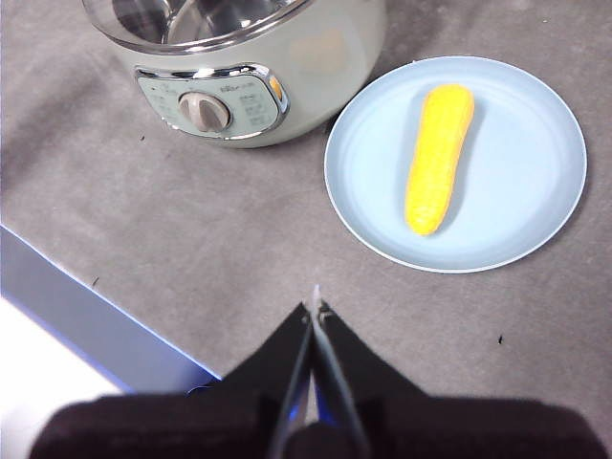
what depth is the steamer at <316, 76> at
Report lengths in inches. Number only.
13.6
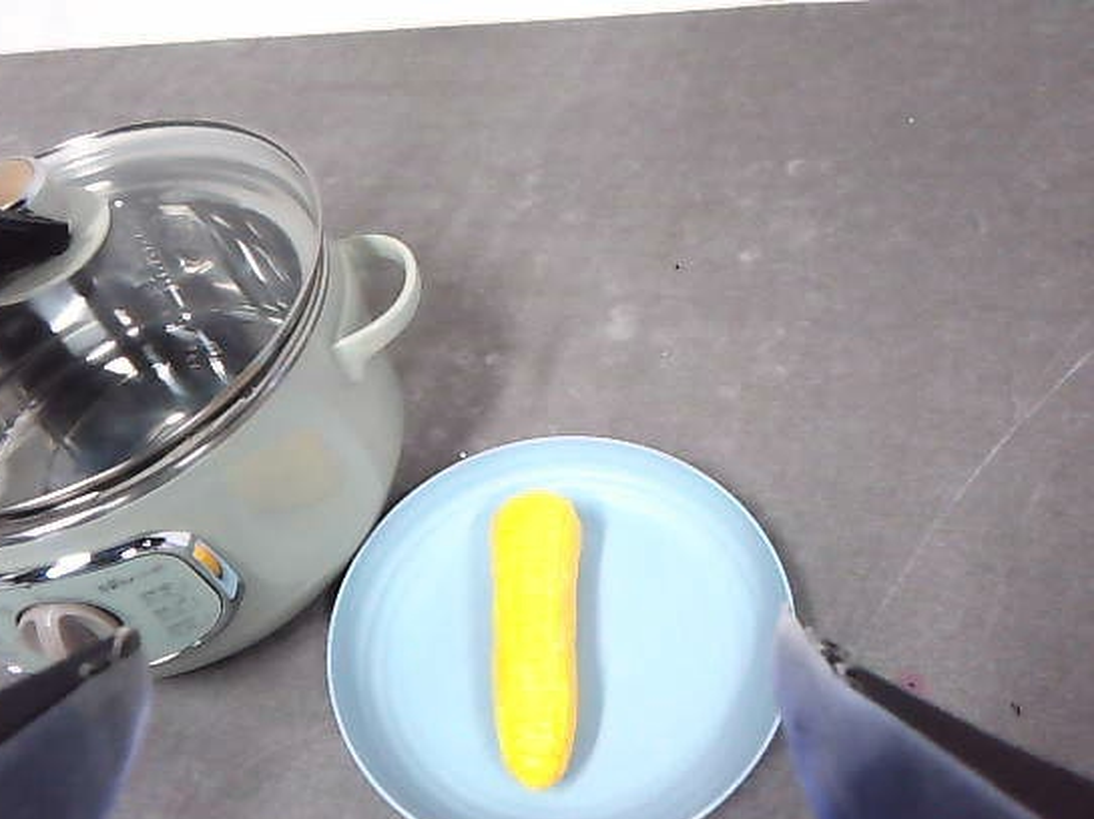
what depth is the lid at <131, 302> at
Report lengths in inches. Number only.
19.4
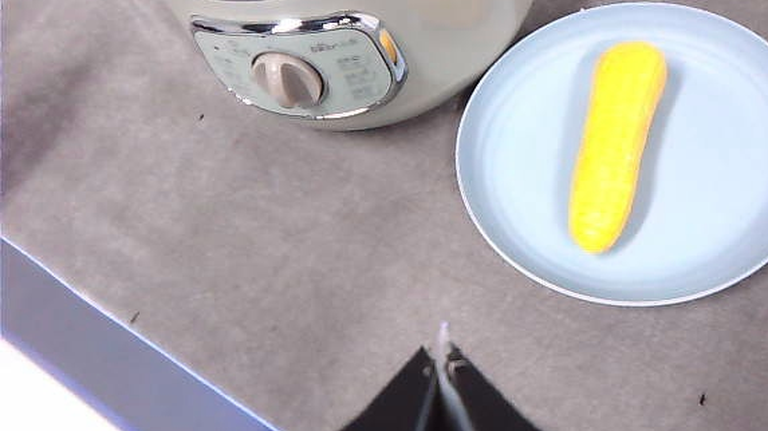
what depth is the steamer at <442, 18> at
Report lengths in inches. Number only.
13.3
